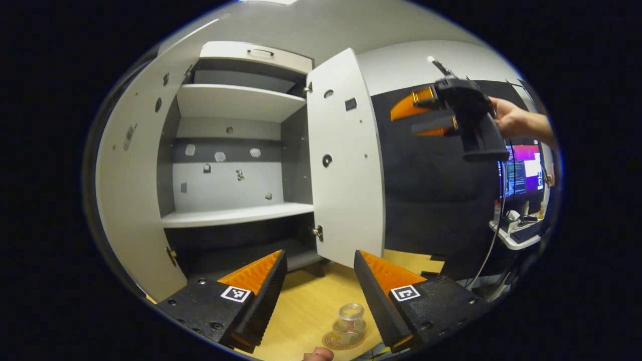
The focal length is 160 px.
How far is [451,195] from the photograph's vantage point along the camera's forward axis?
967mm

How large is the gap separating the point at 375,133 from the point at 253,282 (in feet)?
1.158

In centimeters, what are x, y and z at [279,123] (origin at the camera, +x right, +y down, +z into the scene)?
(-20.5, -33.9, 73.2)

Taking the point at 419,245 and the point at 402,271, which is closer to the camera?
the point at 402,271

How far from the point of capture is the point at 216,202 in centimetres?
54.3

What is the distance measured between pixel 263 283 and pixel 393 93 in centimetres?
167.6

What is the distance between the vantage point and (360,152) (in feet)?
1.167

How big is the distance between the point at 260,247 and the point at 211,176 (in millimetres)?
377

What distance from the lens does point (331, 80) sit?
0.409 metres

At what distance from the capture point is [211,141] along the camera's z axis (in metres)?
0.532

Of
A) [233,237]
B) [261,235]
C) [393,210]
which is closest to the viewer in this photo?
[233,237]

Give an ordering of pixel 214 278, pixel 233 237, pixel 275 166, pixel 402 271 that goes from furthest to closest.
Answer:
pixel 275 166
pixel 233 237
pixel 214 278
pixel 402 271

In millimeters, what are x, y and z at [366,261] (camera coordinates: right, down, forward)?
(40, 76, 117)

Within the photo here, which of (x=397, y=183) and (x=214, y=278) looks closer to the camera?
(x=214, y=278)

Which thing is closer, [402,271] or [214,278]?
[402,271]

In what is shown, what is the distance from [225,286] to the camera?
64 mm

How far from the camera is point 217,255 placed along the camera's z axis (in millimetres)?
446

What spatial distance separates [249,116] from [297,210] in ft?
1.663

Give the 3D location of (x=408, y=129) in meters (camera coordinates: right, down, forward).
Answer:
(0.759, -0.523, 1.168)

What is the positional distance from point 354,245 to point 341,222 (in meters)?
0.079

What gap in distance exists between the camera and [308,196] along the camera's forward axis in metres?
0.556

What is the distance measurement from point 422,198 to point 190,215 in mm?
1396

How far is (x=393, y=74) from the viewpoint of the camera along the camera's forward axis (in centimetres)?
120.4
